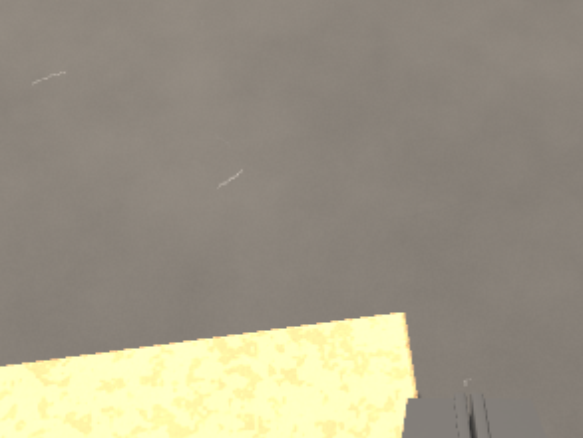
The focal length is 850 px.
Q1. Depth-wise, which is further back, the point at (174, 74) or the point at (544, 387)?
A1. point at (174, 74)

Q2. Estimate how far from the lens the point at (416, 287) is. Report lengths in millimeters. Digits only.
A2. 252

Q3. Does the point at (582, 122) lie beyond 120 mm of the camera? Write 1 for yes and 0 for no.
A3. 1

